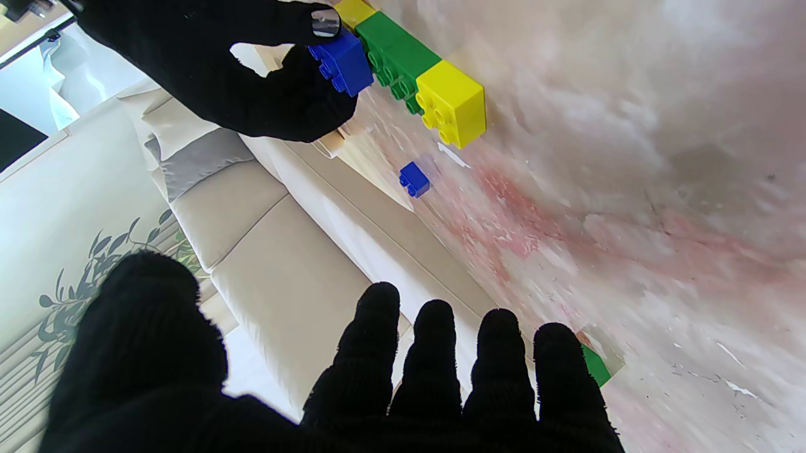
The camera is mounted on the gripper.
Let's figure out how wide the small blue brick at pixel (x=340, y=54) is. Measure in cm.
3.1 centimetres
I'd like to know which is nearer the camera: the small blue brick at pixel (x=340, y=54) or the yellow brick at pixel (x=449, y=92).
The yellow brick
